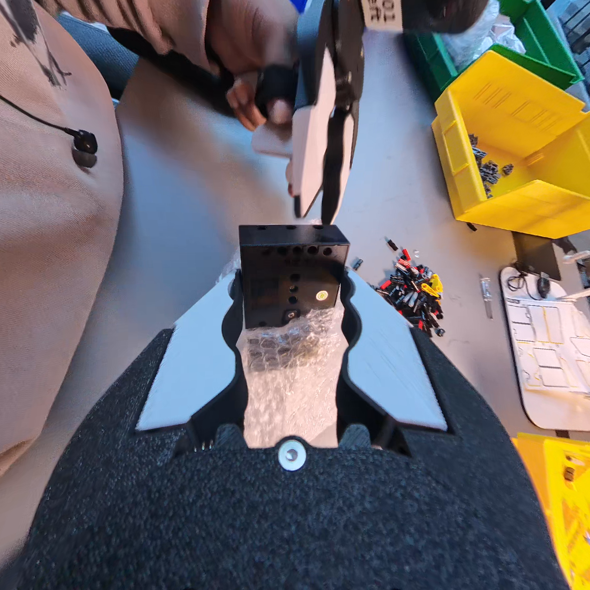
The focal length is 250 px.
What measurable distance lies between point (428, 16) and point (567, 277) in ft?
1.698

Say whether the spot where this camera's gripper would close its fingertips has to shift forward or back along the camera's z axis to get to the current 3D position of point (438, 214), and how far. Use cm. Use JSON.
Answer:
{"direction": "forward", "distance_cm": 21.5}

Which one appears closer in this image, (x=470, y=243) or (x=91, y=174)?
(x=91, y=174)

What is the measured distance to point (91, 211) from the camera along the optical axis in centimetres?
18.0

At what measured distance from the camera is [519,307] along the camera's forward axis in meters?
0.363

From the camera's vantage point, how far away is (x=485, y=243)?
0.389 meters

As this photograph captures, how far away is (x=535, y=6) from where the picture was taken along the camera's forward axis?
19.52 inches

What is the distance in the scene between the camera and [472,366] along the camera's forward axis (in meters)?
0.310

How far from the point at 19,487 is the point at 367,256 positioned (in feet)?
1.105

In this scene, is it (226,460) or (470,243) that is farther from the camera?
(470,243)

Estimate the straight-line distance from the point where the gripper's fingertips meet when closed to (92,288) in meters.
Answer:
0.151

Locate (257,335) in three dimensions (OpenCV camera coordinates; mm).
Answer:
(-24, 25, 155)

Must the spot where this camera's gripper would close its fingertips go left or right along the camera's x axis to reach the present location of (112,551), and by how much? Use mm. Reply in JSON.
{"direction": "left", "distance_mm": 29}

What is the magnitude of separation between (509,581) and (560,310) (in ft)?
1.623

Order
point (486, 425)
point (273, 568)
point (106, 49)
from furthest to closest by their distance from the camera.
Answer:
1. point (106, 49)
2. point (486, 425)
3. point (273, 568)

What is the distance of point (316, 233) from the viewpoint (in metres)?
0.133

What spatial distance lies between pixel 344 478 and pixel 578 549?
0.447m

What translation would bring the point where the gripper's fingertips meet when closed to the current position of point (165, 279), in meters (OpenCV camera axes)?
(-0.111, 0.001, 0.060)

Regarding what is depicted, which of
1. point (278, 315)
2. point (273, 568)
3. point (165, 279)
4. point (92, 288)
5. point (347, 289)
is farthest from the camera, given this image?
point (165, 279)

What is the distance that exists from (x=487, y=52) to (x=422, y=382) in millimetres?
498

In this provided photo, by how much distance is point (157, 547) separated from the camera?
0.040m

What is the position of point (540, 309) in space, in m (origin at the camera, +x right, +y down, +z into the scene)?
(0.364, 0.021, 0.367)

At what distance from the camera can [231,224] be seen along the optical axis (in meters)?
0.247

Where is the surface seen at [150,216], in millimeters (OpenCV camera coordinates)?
(-130, -71, 222)

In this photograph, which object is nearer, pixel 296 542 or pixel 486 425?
pixel 296 542

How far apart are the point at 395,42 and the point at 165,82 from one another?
45.1 centimetres

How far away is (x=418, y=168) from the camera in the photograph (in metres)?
0.380
